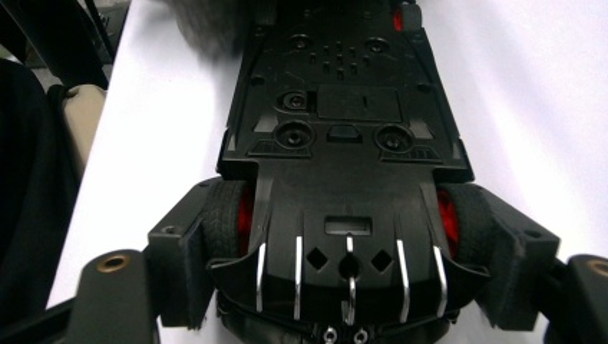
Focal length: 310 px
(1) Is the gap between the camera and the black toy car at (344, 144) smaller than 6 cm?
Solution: No
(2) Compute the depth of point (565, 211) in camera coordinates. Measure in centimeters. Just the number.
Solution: 11.2
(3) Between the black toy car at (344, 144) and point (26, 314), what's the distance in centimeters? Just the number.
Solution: 20.9
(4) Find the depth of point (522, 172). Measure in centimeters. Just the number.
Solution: 11.9
